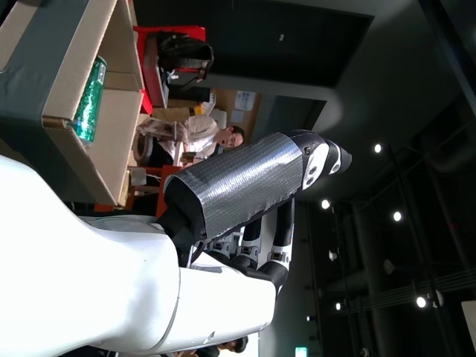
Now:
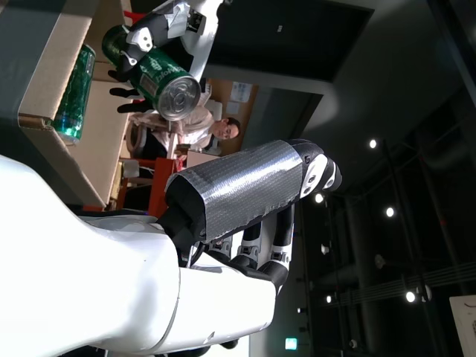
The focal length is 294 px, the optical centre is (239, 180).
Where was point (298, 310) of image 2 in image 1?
[307, 318]
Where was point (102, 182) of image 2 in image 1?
[114, 182]
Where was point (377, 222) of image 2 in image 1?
[385, 227]
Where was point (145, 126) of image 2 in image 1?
[151, 136]
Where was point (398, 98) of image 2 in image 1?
[401, 102]
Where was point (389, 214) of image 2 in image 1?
[396, 218]
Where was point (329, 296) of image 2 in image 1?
[338, 303]
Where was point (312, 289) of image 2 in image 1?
[321, 297]
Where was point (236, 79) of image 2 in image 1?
[240, 88]
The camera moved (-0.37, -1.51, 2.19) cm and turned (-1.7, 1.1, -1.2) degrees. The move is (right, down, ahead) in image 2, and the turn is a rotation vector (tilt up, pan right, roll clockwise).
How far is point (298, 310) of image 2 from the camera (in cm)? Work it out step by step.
Match in image 1: (307, 318)
Lens distortion: small
Without the rotation = (307, 318) rotated by (1.7, -1.1, 1.2) degrees = (297, 308)
Shift in y = 308 - 310 = -2 px, too small to triangulate
Depth ≈ 535.1 cm
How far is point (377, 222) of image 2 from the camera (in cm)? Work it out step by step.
Match in image 1: (385, 227)
Lens distortion: small
Without the rotation = (385, 227) rotated by (1.7, -1.1, 1.2) degrees = (376, 221)
Shift in x = 376 - 377 = -1 px, too small to triangulate
Depth ≈ 479.5 cm
